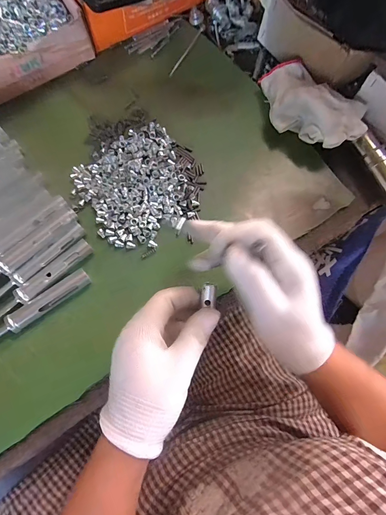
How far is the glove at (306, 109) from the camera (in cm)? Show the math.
Endpoints: (260, 78), (354, 140)
Actual size: about 13.1 cm
Size in the image = sqrt((354 - 260)^2 + (140 - 78)^2) = 113 px
Focal length: about 290 px
Depth = focal length * actual size / size in the image = 290 * 13.1 / 113 = 33.6 cm
